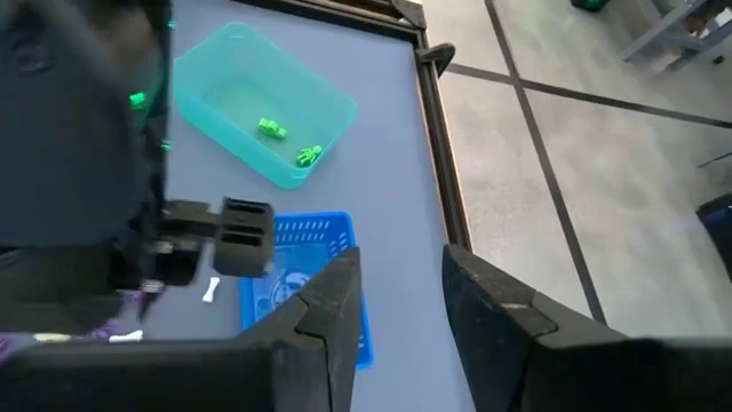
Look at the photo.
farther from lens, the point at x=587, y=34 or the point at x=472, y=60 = point at x=587, y=34
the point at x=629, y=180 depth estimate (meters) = 2.10
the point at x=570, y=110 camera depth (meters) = 2.21
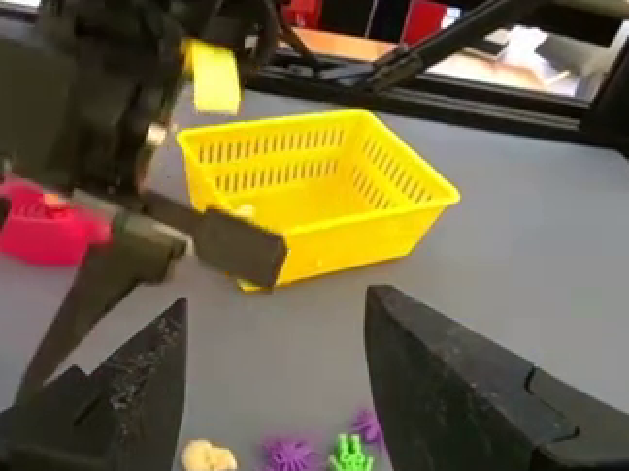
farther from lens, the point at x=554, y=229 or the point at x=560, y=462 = point at x=554, y=229
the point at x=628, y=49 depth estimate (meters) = 0.58
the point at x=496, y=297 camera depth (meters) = 0.43
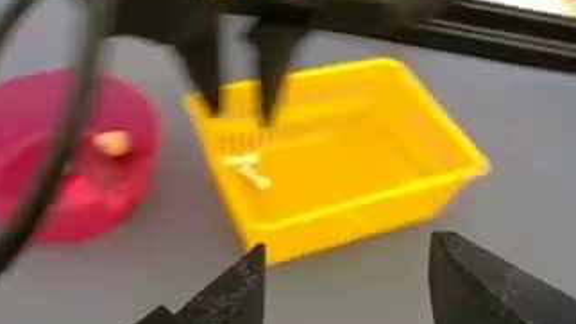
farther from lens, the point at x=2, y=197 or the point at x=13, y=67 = point at x=13, y=67
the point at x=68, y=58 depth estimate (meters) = 0.45
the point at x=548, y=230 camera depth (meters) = 0.39
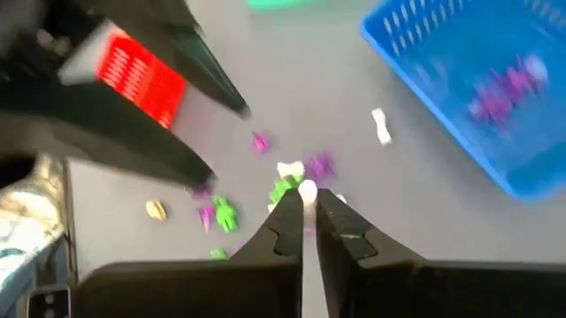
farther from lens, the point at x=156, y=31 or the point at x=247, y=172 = point at x=247, y=172
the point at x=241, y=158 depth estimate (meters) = 0.30
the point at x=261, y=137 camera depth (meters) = 0.29
